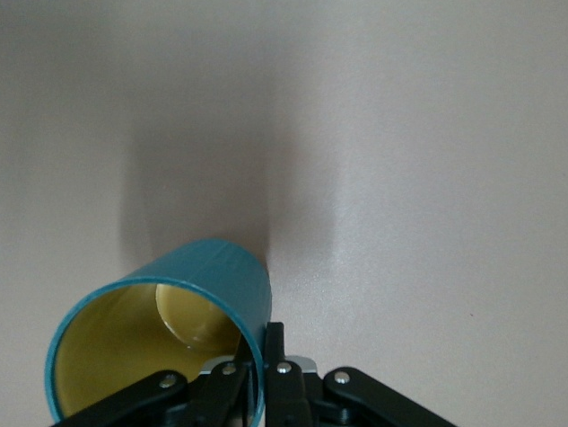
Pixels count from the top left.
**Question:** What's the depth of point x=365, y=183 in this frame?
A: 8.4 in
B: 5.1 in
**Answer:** A: 8.4 in

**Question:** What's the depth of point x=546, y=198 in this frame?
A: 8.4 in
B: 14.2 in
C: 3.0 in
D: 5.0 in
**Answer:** A: 8.4 in

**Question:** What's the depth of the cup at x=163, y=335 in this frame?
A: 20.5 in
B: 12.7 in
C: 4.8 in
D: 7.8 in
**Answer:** D: 7.8 in

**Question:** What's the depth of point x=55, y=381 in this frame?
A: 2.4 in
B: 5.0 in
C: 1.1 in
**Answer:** B: 5.0 in

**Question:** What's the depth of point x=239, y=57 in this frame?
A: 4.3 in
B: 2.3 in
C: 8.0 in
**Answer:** C: 8.0 in

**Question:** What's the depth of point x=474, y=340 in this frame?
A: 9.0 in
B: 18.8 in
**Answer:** A: 9.0 in

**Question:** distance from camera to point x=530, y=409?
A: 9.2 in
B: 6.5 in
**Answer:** A: 9.2 in

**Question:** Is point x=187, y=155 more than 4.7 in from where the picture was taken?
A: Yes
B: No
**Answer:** A: Yes

